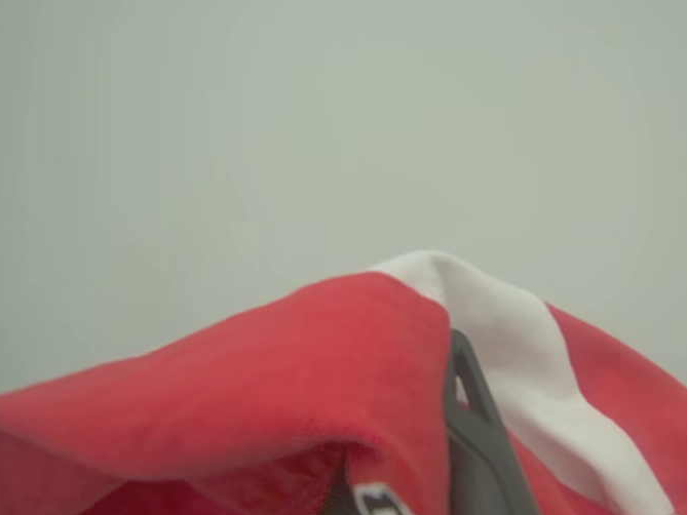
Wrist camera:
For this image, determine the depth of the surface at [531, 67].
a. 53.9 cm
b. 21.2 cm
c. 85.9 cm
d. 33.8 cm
a
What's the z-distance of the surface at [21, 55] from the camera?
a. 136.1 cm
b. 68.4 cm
b
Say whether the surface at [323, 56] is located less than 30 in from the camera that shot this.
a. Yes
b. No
a
